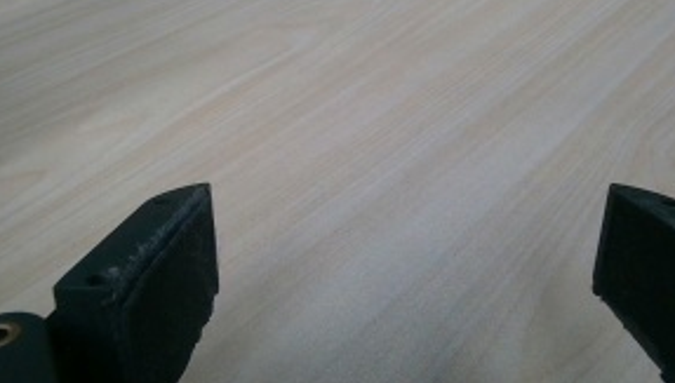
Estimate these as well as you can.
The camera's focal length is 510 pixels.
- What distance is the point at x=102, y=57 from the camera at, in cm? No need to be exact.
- 24cm.
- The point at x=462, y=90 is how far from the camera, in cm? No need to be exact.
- 20cm.
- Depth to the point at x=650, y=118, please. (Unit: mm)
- 177mm.
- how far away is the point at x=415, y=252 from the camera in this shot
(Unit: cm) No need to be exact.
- 15cm.
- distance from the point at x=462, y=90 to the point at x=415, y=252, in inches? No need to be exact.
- 3in.
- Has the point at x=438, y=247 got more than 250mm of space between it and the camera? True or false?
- False.
